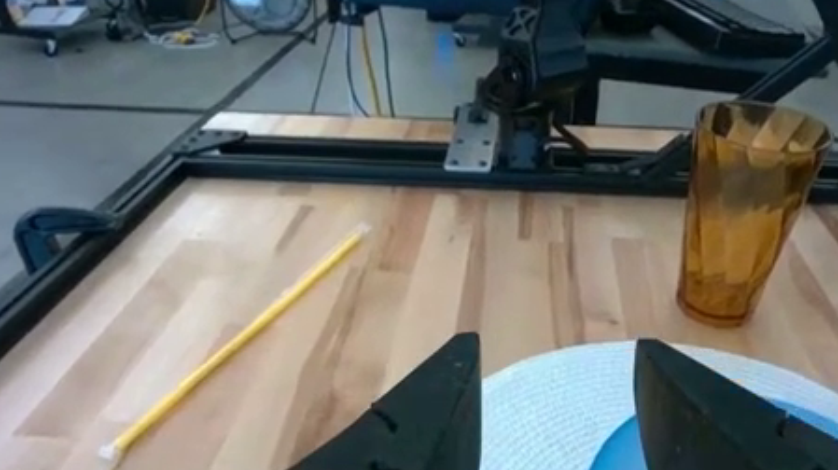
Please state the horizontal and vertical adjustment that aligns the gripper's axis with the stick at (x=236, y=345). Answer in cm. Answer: Left 21.0 cm, down 15.4 cm
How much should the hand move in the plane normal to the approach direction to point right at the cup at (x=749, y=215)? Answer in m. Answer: Right 0.154 m, down 0.060 m
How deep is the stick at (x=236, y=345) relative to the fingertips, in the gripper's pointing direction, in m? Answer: Approximately 0.290 m
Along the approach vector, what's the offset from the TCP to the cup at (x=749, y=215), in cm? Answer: Approximately 30.7 cm
